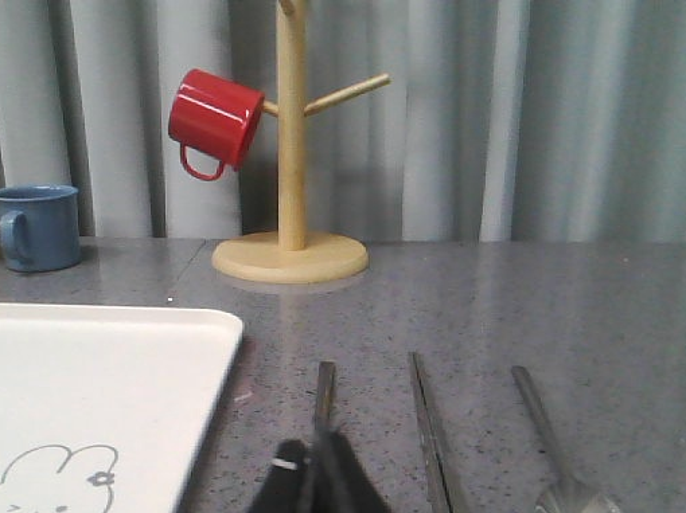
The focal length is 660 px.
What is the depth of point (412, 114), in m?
0.669
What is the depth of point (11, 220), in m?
0.578
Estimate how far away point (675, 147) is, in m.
0.677
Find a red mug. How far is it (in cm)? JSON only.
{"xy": [217, 113], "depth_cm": 58.2}
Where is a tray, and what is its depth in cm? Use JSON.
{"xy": [43, 426], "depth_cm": 33.9}
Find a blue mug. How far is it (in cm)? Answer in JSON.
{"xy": [36, 215], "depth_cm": 59.0}
